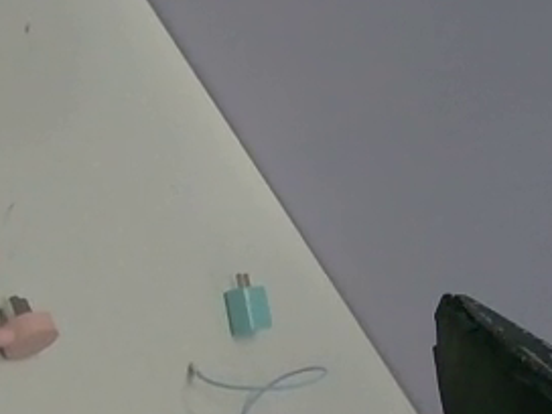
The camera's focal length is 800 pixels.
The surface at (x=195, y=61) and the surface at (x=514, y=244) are 39.7 cm apart.
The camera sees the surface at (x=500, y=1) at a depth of 70.6 cm.
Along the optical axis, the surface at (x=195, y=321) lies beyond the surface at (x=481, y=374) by 58.7 cm.
